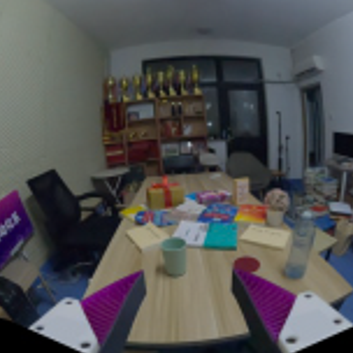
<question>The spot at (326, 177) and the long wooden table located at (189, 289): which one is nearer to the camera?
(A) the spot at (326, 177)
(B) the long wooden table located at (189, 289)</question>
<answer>(B)</answer>
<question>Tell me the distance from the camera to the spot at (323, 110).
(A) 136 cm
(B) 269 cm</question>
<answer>(B)</answer>
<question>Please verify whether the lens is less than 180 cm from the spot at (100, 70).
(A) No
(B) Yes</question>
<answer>(A)</answer>
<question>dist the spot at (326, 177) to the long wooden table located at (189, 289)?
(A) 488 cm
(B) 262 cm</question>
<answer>(B)</answer>
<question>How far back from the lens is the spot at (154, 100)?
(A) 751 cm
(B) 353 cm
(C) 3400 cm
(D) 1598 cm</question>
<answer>(B)</answer>
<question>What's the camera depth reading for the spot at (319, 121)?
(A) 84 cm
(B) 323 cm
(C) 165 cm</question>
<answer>(B)</answer>
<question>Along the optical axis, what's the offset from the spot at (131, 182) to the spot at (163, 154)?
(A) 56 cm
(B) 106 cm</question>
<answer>(A)</answer>
